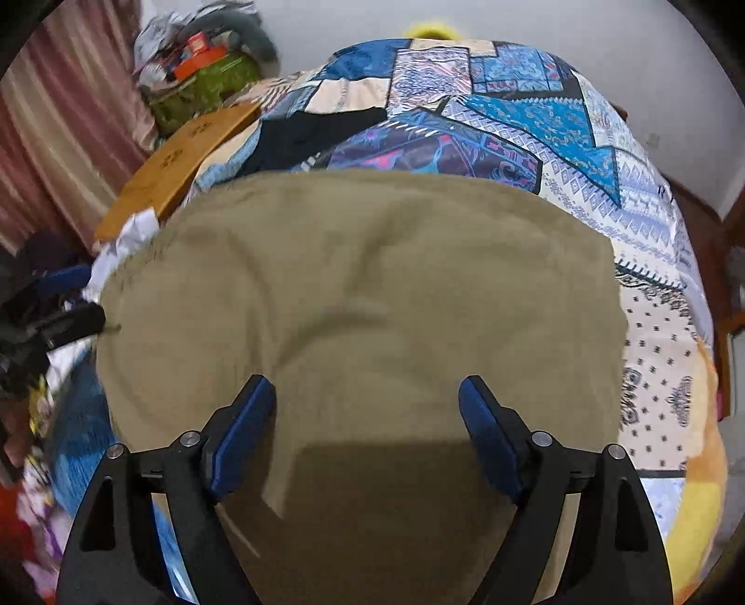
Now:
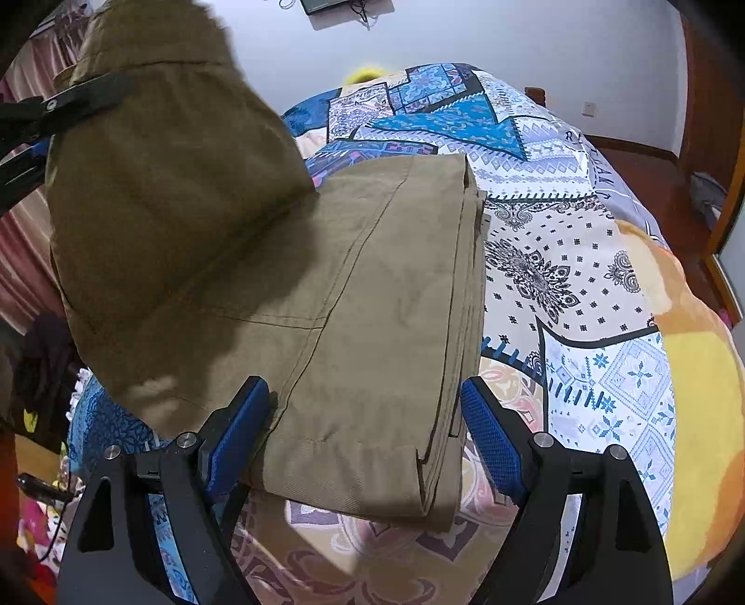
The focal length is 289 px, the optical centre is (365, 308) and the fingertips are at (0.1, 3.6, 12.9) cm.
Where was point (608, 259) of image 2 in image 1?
[675, 381]
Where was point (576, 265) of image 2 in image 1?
[647, 375]
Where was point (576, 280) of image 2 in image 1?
[642, 394]
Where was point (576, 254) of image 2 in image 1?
[651, 362]
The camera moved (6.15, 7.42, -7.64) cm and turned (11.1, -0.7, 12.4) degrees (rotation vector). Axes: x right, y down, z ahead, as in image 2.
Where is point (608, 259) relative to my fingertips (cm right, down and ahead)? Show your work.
In image 1: (675, 381)
Lens distortion: too large to triangulate
Estimated depth ≈ 19.7 cm
Right of the camera ≈ 23.1 cm
Down from the camera ≈ -4.6 cm
Offset = (right, down, depth) - fingertips = (23.1, -4.6, 19.7) - (0.1, 3.6, 12.9) = (23.0, -8.2, 6.8) cm
Between the fingers? no
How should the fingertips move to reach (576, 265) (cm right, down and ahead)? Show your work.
In image 1: (647, 375)
Lens distortion: too large to triangulate
Estimated depth ≈ 22.1 cm
Right of the camera ≈ 20.4 cm
Down from the camera ≈ -4.2 cm
Offset = (right, down, depth) - fingertips = (20.4, -4.2, 22.1) - (0.1, 3.6, 12.9) = (20.3, -7.8, 9.2) cm
Between the fingers? no
